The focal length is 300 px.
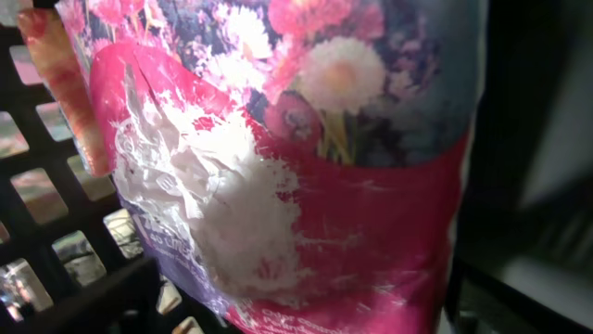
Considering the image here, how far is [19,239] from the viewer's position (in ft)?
0.444

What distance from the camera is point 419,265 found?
66mm

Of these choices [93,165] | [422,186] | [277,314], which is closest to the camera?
[422,186]

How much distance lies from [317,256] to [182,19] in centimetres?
6.5

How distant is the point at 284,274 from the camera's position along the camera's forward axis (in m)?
0.079

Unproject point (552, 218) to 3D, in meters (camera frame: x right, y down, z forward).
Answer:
(0.074, 0.015, 0.087)

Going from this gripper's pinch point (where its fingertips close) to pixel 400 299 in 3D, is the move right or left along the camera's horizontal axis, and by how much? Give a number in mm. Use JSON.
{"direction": "right", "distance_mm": 25}

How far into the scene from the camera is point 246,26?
0.062 metres

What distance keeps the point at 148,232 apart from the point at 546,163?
134 mm

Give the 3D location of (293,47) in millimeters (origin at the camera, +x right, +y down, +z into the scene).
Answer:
(-1, -23, 58)

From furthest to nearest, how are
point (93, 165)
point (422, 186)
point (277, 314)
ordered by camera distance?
1. point (93, 165)
2. point (277, 314)
3. point (422, 186)

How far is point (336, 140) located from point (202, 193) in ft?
0.147

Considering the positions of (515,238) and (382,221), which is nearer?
(382,221)

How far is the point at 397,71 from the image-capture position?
53mm

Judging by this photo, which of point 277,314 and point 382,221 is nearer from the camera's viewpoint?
point 382,221

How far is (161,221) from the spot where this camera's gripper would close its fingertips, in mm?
50

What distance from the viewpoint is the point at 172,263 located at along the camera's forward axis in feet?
0.371

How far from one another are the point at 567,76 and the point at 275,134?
0.245 feet

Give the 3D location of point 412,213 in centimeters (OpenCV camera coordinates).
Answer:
(2.4, 1.0, 6.3)

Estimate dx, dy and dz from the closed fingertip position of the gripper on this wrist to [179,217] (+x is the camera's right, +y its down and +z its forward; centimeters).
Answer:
(-3.7, -1.8, 0.0)

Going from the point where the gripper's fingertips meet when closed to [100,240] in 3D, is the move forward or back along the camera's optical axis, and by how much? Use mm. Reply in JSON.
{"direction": "forward", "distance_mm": 59}

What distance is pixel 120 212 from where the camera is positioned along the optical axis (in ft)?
0.532

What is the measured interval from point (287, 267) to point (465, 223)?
2.59 inches

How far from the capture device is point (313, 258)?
73 millimetres

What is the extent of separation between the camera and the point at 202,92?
7.5cm

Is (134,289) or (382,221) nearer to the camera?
(382,221)

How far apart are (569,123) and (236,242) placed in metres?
0.094
